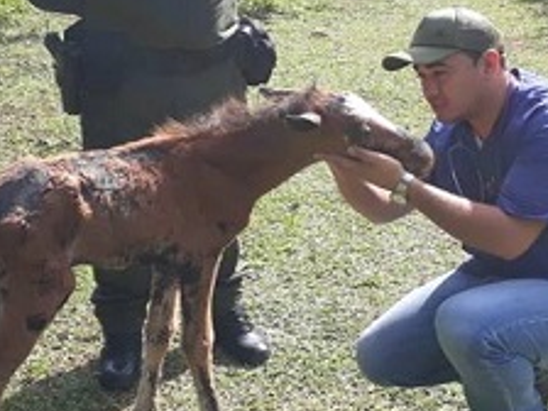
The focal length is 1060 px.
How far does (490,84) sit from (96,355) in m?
1.91

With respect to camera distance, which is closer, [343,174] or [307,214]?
[343,174]

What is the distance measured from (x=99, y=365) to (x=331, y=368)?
0.85 meters

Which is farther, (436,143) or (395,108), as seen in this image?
(395,108)

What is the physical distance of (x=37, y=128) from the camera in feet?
22.3

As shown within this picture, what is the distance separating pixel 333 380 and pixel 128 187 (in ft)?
4.42

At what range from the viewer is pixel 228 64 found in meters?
3.75

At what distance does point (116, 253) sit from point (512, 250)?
110 centimetres

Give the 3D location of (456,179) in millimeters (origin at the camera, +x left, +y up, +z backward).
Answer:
(-580, 82, -3345)

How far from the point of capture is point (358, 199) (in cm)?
321

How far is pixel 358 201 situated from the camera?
3.21 m

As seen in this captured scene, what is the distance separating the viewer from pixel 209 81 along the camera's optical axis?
12.1 feet

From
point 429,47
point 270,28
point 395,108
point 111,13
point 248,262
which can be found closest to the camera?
point 429,47

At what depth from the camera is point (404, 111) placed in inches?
275

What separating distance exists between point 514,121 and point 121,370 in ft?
5.46

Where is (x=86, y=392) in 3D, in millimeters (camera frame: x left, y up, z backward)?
(662, -664, -3834)

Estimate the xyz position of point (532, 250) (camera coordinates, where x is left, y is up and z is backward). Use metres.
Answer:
(-0.79, -0.14, -3.20)

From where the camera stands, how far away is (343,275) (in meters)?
4.75

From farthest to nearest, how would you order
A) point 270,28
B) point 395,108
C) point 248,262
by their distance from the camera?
point 270,28 → point 395,108 → point 248,262

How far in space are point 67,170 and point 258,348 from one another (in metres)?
1.41

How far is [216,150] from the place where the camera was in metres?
3.04

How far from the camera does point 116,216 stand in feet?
9.36

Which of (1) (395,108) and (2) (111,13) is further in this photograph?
(1) (395,108)
